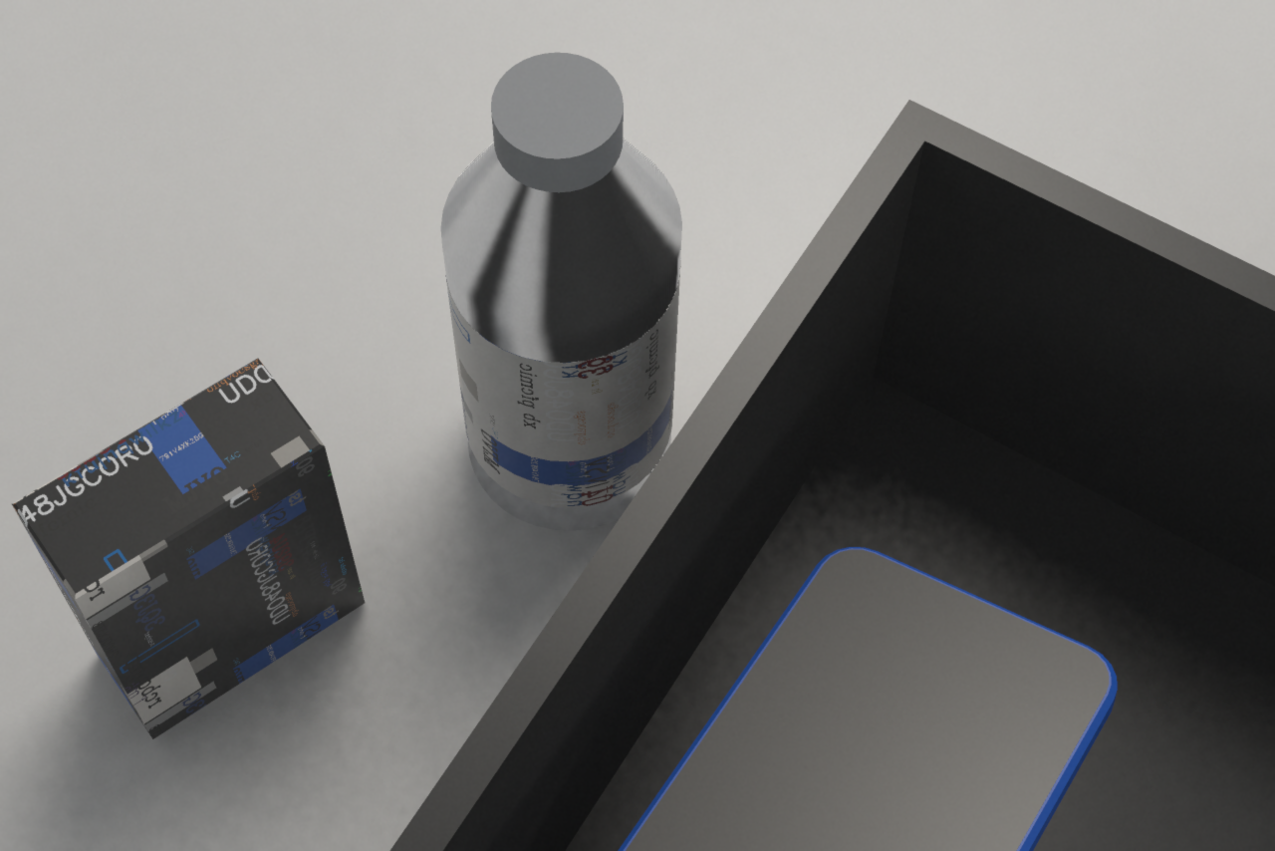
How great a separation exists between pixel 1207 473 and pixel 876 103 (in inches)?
6.99

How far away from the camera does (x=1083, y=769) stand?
0.561m

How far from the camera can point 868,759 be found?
18.41 inches

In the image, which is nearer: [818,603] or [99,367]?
[818,603]

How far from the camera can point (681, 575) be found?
50.9 cm

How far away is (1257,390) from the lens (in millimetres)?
521

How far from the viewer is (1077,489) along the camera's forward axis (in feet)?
1.973

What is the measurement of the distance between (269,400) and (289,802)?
118 millimetres

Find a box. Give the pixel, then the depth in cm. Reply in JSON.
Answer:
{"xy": [199, 545], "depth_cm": 50.0}

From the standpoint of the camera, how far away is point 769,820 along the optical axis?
1.507 ft

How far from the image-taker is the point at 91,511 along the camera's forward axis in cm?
49.2

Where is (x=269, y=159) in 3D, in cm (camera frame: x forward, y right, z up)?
(65.8, -11.6, 8.4)

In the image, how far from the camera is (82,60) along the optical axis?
0.676 m

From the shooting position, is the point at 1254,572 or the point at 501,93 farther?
the point at 1254,572

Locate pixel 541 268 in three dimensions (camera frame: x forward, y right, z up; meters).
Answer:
(0.490, -0.023, 0.037)

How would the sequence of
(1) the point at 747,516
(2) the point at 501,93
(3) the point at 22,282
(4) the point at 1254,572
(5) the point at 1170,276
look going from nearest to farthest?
(2) the point at 501,93
(5) the point at 1170,276
(1) the point at 747,516
(4) the point at 1254,572
(3) the point at 22,282

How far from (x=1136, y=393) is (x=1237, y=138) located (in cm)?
15.4
